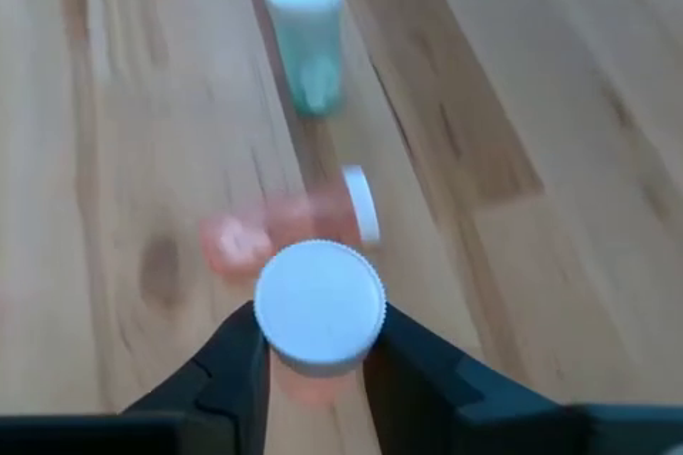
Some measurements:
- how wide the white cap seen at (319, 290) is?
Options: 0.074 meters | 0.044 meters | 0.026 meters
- 0.026 meters
